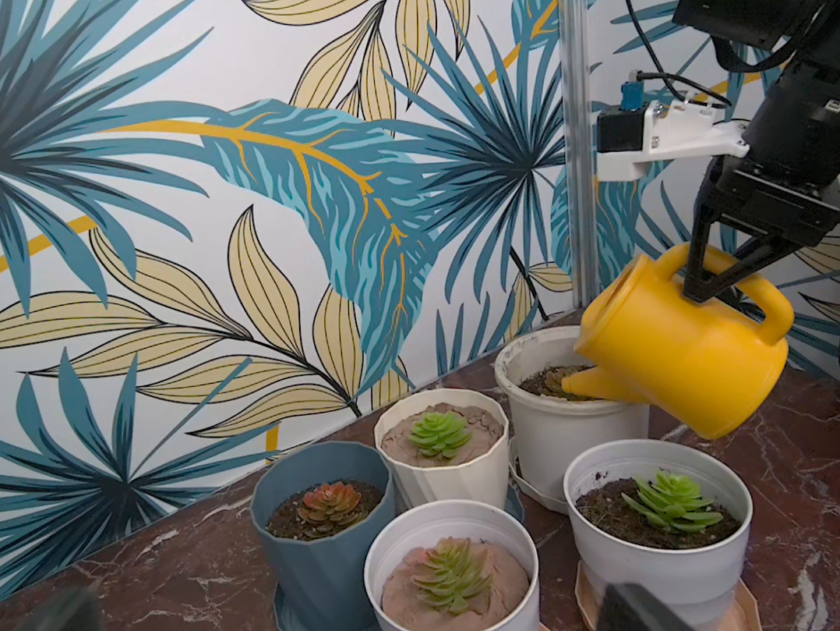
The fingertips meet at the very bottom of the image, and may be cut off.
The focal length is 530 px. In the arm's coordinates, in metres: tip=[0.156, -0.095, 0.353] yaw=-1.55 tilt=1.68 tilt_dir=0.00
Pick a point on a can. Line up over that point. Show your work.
Can: pixel (686, 355)
Where the gripper would land: below the image
Gap right in the image ≈ 0.238 m
Gap up in the image ≈ 0.287 m
Image right, in the arm's axes = (cos(yaw), sin(yaw)) = (cos(-1.55), sin(-1.55)) = (0.021, -1.000)
Image up, in the arm's axes = (-sin(yaw), cos(yaw)) = (1.000, 0.021)
Move = gap right × image right + gap up × image up = 0.238 × (0.021, -1.000) + 0.287 × (1.000, 0.021) = (0.292, -0.232) m
Goal = tip + move = (0.156, -0.095) + (0.292, -0.232) = (0.448, -0.327) m
Distance to move = √(0.292² + (-0.232)²) = 0.373 m
Already lined up (within 0.02 m)? 0.373 ≥ 0.02, so no
